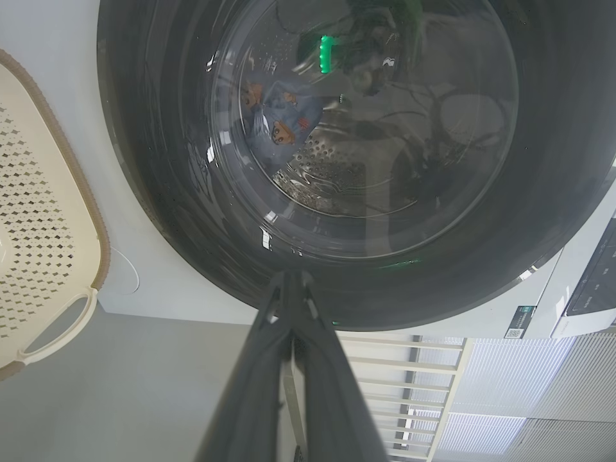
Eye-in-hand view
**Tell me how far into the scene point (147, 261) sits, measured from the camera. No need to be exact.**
Point (147, 261) sits about 45 centimeters away.

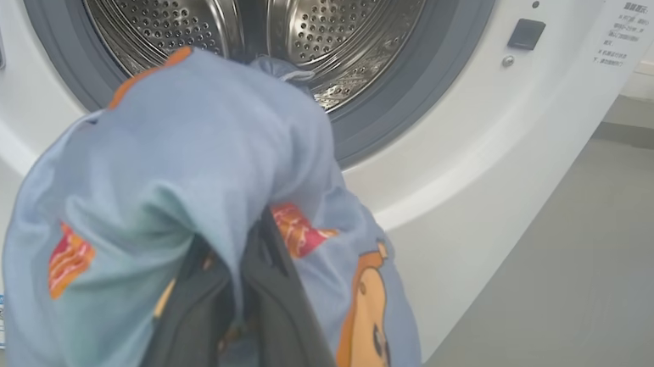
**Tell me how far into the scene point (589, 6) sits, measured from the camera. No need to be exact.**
Point (589, 6) sits about 31 centimeters away.

